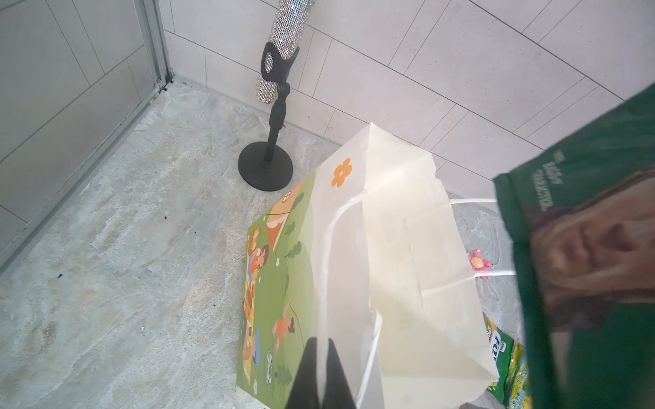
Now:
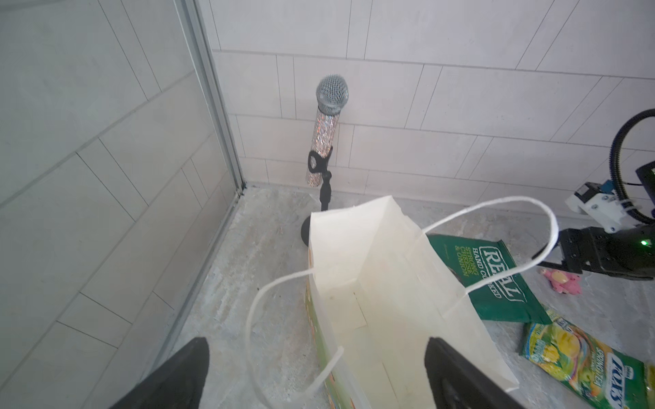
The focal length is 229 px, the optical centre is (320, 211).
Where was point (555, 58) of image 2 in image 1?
[561, 36]
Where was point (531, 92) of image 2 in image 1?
[523, 70]
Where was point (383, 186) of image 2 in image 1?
[346, 134]
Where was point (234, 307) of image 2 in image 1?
[124, 235]
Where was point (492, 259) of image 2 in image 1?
hidden
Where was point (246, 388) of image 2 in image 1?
[126, 337]
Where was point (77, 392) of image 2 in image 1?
out of view
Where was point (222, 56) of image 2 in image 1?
out of view
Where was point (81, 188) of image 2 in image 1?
out of view
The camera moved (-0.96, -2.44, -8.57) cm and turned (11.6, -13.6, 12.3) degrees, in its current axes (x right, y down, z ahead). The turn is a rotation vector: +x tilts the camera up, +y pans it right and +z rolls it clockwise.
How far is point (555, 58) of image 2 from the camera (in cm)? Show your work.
Match in image 1: (561, 36)
Lens distortion: small, but non-square pixels can throw off triangulation
Depth by eye ≈ 43.4 cm
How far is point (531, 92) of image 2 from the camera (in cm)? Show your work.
Match in image 1: (523, 70)
Lens distortion: small, but non-square pixels can throw off triangulation
Depth by eye ≈ 47.7 cm
